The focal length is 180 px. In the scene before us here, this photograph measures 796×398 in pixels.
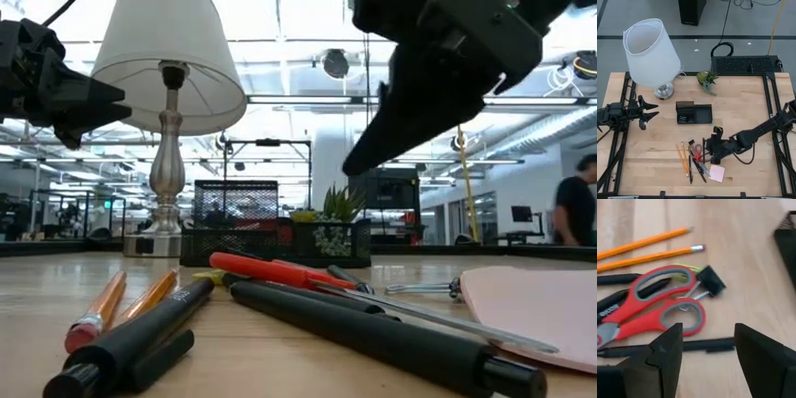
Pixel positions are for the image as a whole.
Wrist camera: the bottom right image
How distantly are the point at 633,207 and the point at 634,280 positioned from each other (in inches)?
4.70

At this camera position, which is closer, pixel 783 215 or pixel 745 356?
pixel 745 356

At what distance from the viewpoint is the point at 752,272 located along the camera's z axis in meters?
0.231

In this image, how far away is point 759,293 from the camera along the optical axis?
0.220 meters

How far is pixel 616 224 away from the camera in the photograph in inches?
8.94

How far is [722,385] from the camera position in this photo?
0.168 metres

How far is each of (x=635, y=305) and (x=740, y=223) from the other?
0.196 meters

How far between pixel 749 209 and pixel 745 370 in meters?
0.269

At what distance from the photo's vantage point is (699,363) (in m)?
0.173

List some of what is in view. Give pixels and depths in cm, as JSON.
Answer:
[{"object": "black binder clip", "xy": [711, 280], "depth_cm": 19.7}, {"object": "red-handled scissors", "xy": [641, 323], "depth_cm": 16.8}]

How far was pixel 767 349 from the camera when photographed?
6.9 cm

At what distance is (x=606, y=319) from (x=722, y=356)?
11.8cm

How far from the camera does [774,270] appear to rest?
23.8cm

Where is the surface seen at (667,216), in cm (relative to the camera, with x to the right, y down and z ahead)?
(-4.2, -11.5, 24.7)

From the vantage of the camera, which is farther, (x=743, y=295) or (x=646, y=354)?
(x=743, y=295)

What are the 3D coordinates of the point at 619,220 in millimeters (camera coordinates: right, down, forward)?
(-102, -102, 230)

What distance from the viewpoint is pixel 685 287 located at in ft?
0.617

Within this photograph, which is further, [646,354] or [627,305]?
[627,305]
